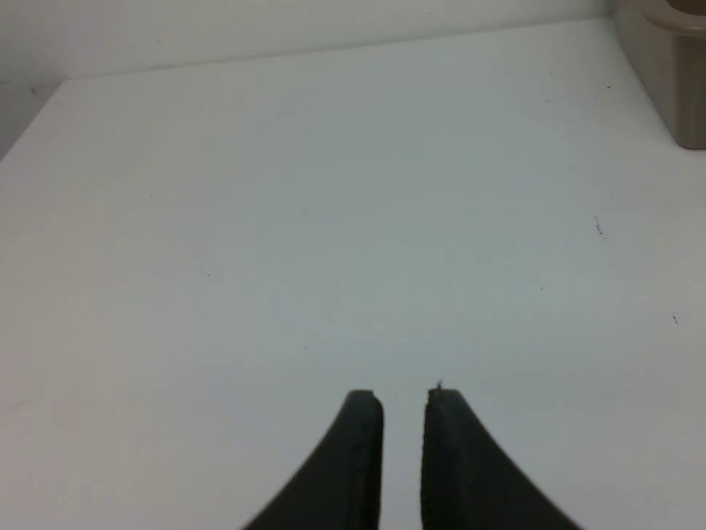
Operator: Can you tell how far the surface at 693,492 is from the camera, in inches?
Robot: 9.3in
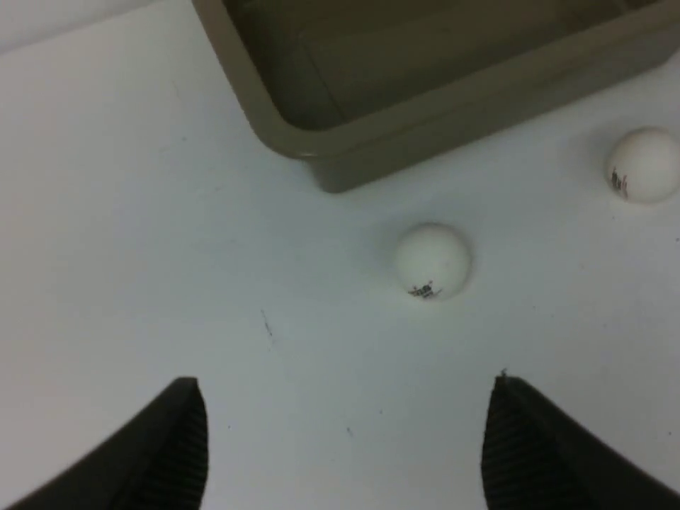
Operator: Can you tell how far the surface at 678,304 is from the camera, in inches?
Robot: 13.6in
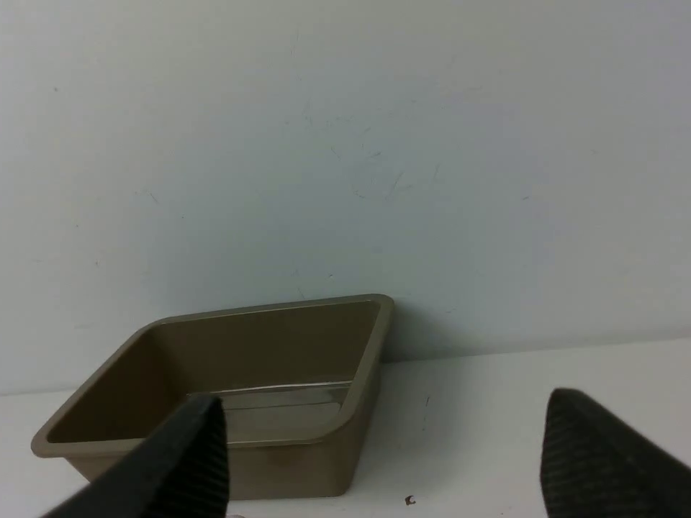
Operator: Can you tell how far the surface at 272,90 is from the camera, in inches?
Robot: 25.2in
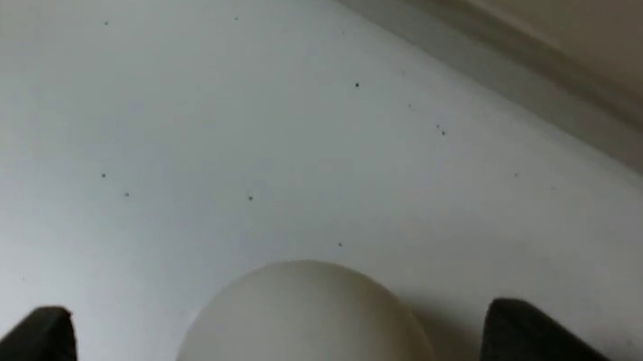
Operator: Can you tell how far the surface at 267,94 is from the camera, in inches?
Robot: 6.6in
